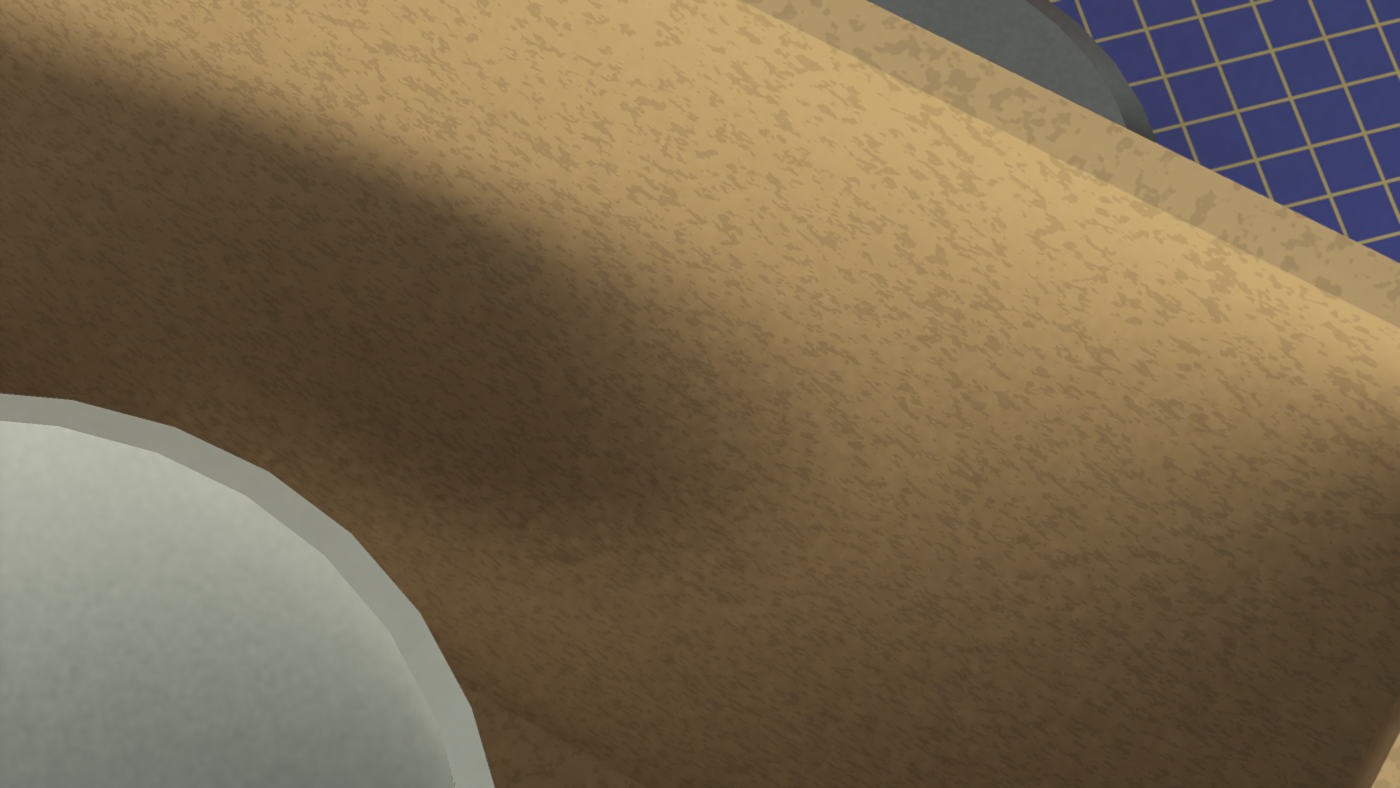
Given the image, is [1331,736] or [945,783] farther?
[945,783]

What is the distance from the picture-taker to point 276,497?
0.288 m

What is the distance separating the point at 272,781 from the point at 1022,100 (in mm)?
103

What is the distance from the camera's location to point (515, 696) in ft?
1.494

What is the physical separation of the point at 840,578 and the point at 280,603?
0.247 feet

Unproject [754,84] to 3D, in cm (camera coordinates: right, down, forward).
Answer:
(0.4, -2.5, 26.9)

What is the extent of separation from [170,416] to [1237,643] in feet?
0.562

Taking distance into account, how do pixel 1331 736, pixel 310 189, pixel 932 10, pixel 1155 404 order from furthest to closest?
pixel 932 10
pixel 310 189
pixel 1331 736
pixel 1155 404

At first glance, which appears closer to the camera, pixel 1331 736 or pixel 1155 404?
pixel 1155 404

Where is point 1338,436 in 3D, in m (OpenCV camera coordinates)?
(0.052, 0.003, 0.267)

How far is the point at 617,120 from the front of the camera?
0.288 m

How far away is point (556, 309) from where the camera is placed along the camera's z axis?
1.088ft

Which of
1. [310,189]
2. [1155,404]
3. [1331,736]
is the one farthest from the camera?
[310,189]

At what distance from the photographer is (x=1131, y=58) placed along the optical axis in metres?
0.511

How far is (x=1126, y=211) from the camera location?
25.4cm

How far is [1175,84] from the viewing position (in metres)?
0.509

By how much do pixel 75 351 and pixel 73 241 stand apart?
3.9 centimetres

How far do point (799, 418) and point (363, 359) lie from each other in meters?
0.071

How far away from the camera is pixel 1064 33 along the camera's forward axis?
38.5 centimetres

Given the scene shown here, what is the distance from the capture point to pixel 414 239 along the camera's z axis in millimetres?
336

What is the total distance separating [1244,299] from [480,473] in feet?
0.482

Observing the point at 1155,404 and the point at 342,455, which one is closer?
the point at 1155,404

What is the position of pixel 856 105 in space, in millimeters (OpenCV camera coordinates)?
(12, -23, 263)
